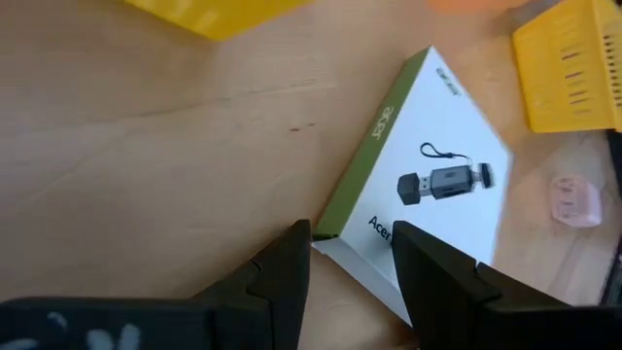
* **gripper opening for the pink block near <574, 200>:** 5 centimetres
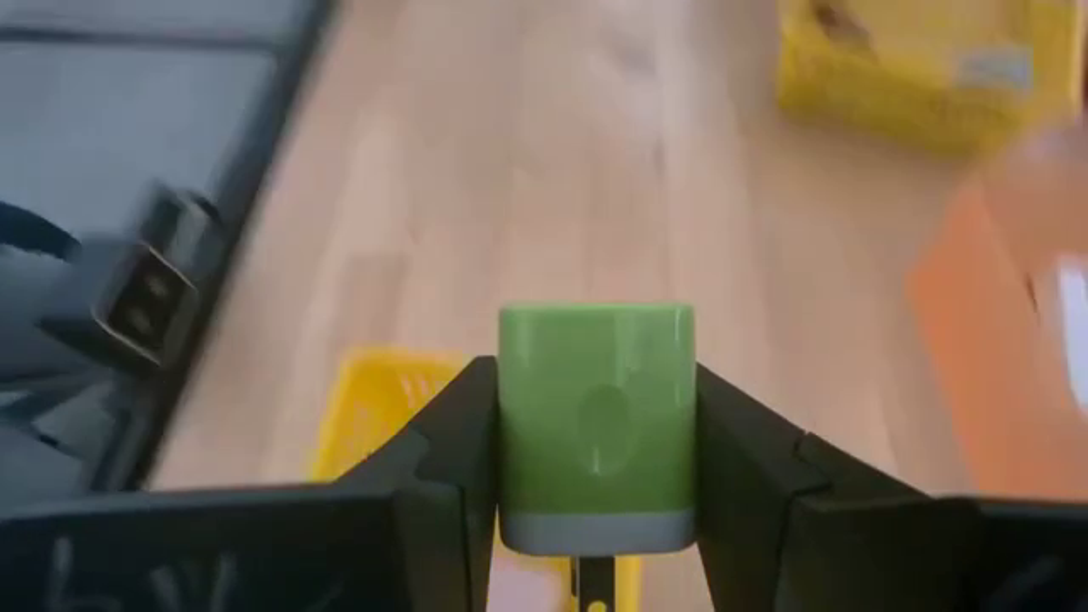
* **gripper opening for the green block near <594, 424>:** 3 centimetres
